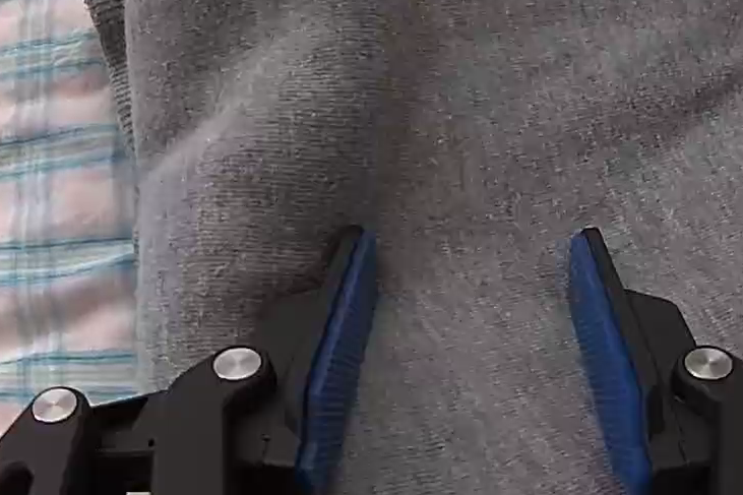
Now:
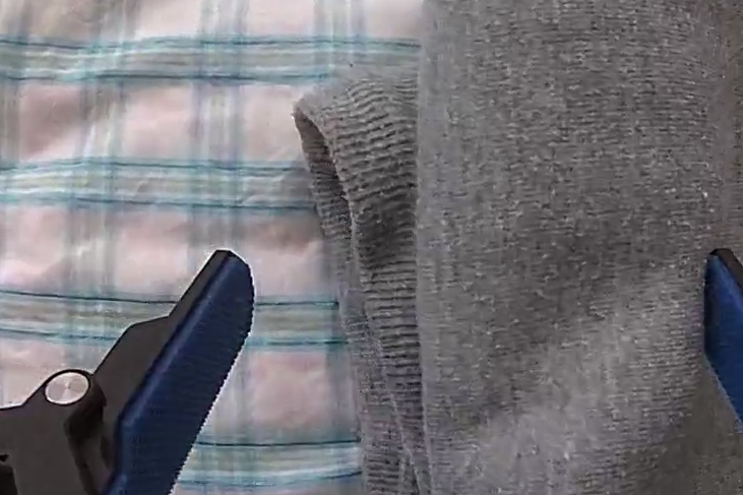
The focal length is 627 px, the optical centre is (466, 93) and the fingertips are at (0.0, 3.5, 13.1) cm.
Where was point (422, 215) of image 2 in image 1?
[127, 0]
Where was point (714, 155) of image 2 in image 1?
out of view
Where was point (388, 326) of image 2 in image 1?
[122, 100]
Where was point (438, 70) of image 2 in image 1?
out of view
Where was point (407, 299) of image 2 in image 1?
[126, 68]
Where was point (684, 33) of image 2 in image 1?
out of view
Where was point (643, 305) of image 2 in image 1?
[280, 32]
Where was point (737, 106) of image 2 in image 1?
out of view
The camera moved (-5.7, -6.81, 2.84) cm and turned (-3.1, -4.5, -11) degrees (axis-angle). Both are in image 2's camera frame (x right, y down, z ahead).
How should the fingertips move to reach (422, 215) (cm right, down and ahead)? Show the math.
In image 1: (127, 0)
Lens distortion: too large to triangulate
Estimated depth ≈ 11.1 cm
Right of the camera = (x − centre x) × depth ÷ focal length = (422 − 466) × 11.1 ÷ 627 = -0.8 cm
Down from the camera = (y − centre y) × depth ÷ focal length = (215 − 93) × 11.1 ÷ 627 = 2.2 cm
Offset = (right, down, depth) − fingertips = (-0.8, 2.2, 11.1) − (0.0, 3.5, 13.1) = (-0.8, -1.3, -2.0) cm
Would closing now pinch that exact spot? maybe
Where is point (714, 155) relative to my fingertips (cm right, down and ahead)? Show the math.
In image 1: out of view, so can't triangulate
Estimated depth ≈ 11.2 cm
Right of the camera ≈ 4.7 cm
Down from the camera ≈ 1.2 cm
Offset = (right, down, depth) − fingertips = (4.7, 1.2, 11.2) − (0.0, 3.5, 13.1) = (4.7, -2.3, -1.9) cm
Would closing now pinch that exact spot? no
